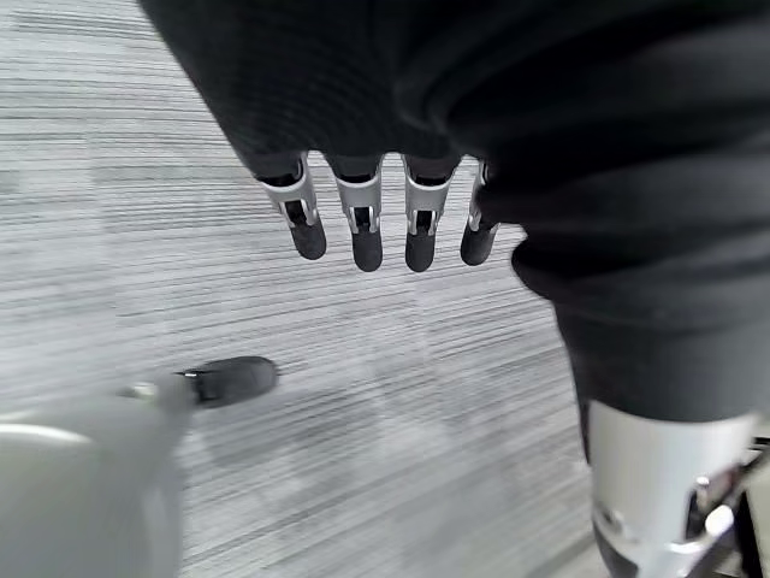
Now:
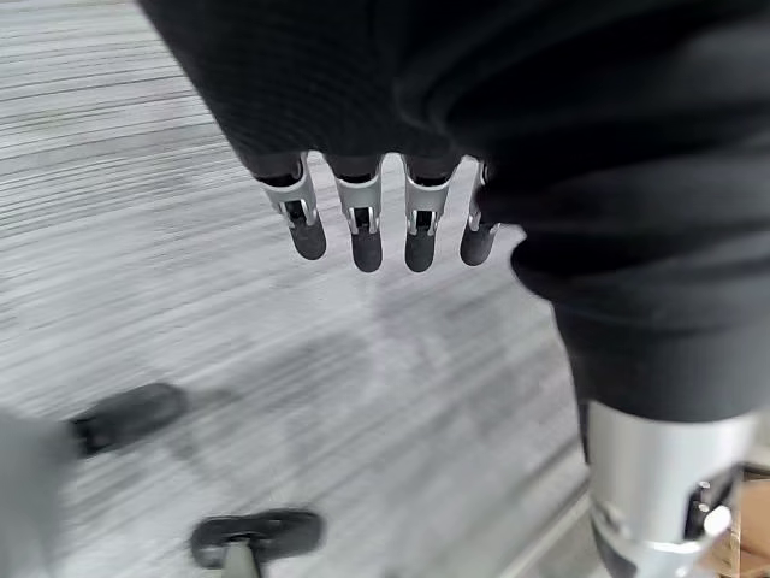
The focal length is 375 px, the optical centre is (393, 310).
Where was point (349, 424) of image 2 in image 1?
[385, 444]
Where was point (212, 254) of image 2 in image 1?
[290, 266]
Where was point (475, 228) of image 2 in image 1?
on the gripper
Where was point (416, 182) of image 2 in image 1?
on the gripper
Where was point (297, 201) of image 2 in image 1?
on the gripper
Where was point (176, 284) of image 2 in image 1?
[256, 286]
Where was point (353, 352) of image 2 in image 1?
[397, 372]
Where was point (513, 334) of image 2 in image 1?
[540, 384]
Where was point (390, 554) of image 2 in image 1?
out of view
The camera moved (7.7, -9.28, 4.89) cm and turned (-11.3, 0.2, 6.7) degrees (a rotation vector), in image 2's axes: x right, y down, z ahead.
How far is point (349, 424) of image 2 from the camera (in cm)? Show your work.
Same point in image 1: (385, 444)
Lens distortion: small
Corrected for the turn = (385, 444) rotated by (11.3, -0.2, -6.7) degrees = (395, 365)
Disparity in y = 365 − 424 = -59 px
Pixels from centre = 365 − 310 = 55 px
Depth = (focal length × move down − pixels from centre × move ahead) / disparity = (375 × (-9.28) − 55 × 4.89) / (-59) = (-3480 − 268.95) / (-59) = -3748.95 / (-59) = 63.5 cm
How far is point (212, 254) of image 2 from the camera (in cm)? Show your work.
Same point in image 1: (290, 266)
Lens distortion: small
Corrected for the turn = (290, 266) rotated by (11.3, -0.2, -6.7) degrees = (275, 202)
Disparity in x = 275 − 212 = 63 px
Pixels from centre = 275 − 393 = -118 px
Depth = (focal length × move right − pixels from centre × move ahead) / disparity = (375 × 7.7 − (-118) × 4.89) / 63 = (2887.5 − (-577.02)) / 63 = 3464.52 / 63 = 55.0 cm
